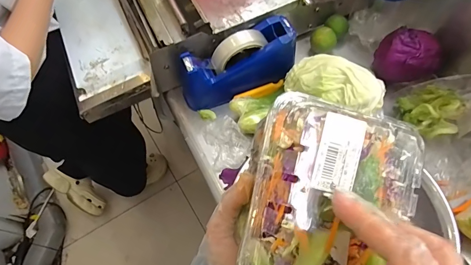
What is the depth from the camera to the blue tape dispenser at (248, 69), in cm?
57.5
